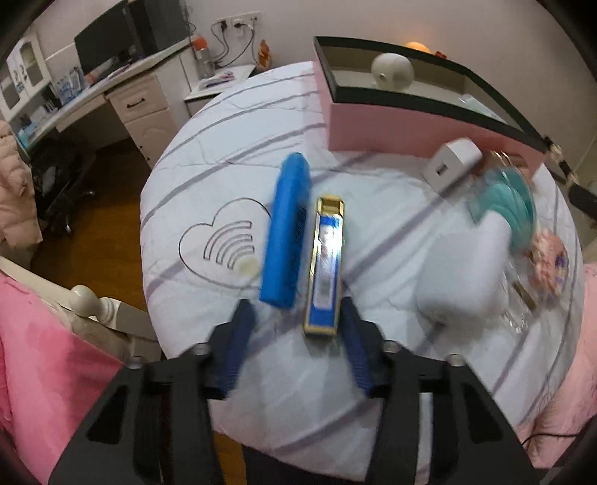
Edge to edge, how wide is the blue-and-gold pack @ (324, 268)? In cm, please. The true width of the blue-and-gold pack @ (324, 268) is 1.6 cm.
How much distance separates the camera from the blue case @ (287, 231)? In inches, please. The z-distance from the camera to the blue case @ (287, 231) is 4.5 in.
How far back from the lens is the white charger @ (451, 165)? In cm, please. The distance from the camera to the white charger @ (451, 165) is 13.2 cm.
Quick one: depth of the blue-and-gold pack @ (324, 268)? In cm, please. The estimated depth of the blue-and-gold pack @ (324, 268) from the camera is 11.2 cm.
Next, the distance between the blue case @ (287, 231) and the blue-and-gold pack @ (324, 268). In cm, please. Taking depth into account, the blue case @ (287, 231) and the blue-and-gold pack @ (324, 268) are 2.6 cm apart.
